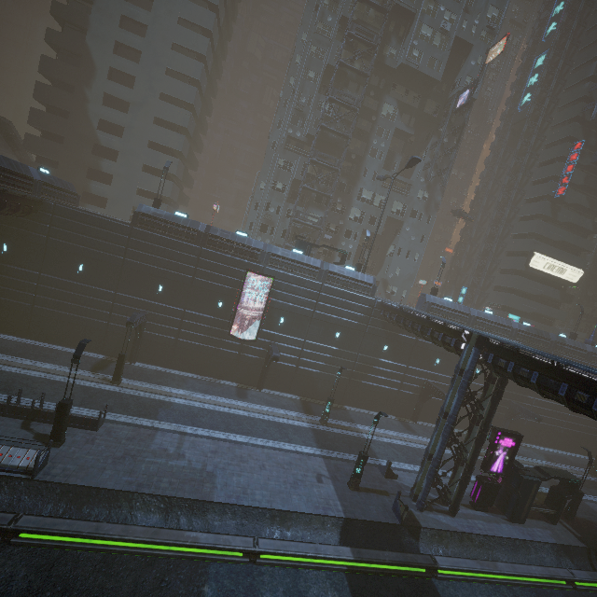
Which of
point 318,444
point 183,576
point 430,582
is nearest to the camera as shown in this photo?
point 183,576

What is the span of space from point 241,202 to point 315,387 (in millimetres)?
52258

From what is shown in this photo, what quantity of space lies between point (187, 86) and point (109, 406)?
3807cm

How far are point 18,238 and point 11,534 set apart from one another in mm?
22348

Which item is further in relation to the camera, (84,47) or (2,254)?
(84,47)

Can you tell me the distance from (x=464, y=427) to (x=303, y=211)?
34.3 metres

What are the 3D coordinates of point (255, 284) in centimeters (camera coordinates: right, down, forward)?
(-416, -139, 2859)

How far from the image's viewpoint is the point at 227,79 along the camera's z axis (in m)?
64.9

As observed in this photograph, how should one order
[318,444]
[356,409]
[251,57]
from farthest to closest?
[251,57] > [356,409] > [318,444]

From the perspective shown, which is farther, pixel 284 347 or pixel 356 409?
pixel 356 409

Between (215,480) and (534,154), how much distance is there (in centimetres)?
6378

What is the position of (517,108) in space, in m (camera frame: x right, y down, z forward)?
(39.09, -33.92, 53.34)

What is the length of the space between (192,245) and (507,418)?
133 ft

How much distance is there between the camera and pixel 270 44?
67.8 m

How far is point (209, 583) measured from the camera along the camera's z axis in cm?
1256

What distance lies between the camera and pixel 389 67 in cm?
4034

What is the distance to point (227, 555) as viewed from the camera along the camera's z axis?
540 inches

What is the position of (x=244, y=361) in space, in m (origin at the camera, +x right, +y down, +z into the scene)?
(-5.30, 6.22, 29.47)

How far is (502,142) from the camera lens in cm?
5488

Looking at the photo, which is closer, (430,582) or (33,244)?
(430,582)

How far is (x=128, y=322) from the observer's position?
2361cm

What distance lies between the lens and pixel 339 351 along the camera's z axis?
102ft

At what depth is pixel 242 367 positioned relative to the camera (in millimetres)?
29750
